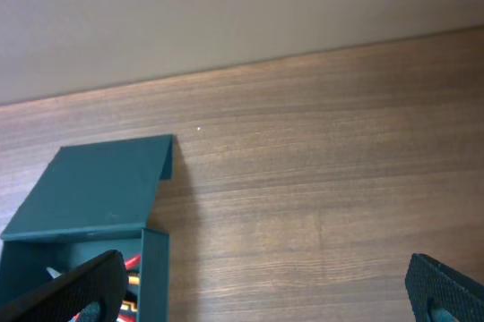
Q: Which half of the picture would contain the part of the box at (82, 215), left or right, after a flip that keeps the left and right edges where they are?
A: left
Q: The lid at (91, 196) lands on which side, right or left, if the image is flipped top-to-bottom?
A: left
